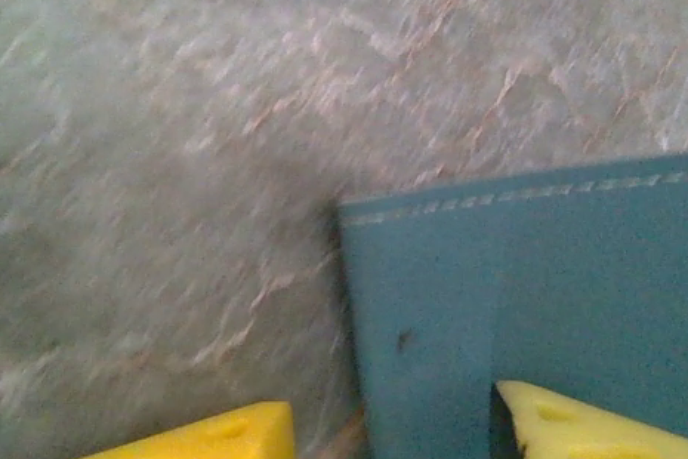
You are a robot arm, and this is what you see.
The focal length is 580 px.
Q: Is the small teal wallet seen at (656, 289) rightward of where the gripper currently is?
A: Yes.
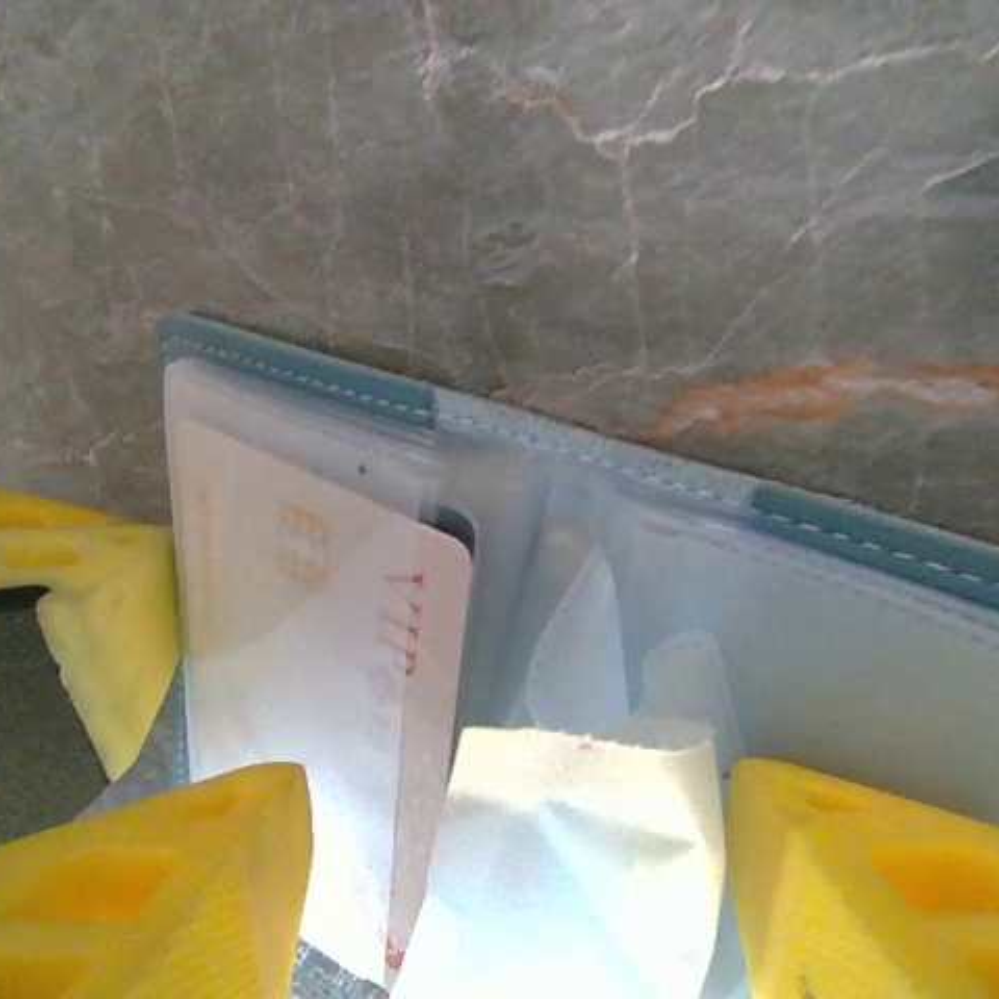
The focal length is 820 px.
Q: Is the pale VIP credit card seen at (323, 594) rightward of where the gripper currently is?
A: No.
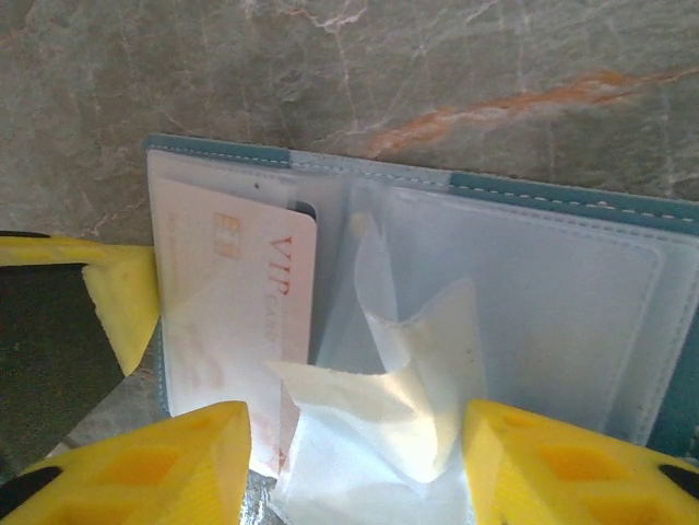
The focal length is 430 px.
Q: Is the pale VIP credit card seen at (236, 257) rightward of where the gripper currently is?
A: No.
